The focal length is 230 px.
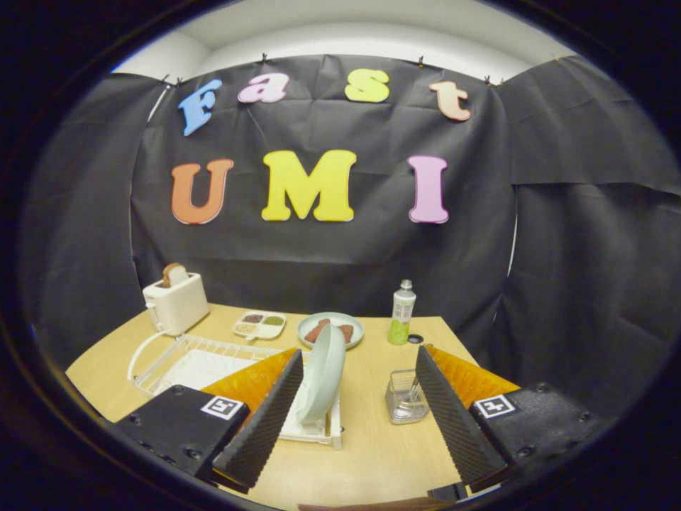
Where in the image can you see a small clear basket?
(405,397)

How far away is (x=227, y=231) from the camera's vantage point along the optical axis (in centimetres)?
79.7

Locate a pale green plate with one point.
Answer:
(323, 375)

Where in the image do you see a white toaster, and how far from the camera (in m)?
[176, 302], 0.536 m

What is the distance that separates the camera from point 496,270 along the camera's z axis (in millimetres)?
817

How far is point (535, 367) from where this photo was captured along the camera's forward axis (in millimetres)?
496

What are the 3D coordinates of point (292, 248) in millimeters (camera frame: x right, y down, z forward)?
(-174, -31, 818)

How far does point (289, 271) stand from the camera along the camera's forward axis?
836mm

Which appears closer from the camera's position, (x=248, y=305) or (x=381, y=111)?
(x=381, y=111)

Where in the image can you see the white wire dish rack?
(198, 358)

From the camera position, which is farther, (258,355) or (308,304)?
(308,304)

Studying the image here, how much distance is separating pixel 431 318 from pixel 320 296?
1.395 feet

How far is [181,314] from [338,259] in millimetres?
591

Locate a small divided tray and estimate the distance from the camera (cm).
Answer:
(260, 324), 66.0 cm

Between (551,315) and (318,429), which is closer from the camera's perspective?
(318,429)

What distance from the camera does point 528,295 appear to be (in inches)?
25.47

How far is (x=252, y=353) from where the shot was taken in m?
0.51

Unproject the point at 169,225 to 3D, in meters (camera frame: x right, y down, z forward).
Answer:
(-0.750, -0.155, 0.777)

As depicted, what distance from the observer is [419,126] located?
0.70 m

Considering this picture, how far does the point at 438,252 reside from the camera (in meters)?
0.82

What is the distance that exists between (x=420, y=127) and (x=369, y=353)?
90.8 centimetres

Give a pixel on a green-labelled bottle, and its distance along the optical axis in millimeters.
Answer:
[402,313], 583 millimeters

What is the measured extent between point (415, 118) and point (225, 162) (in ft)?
2.47
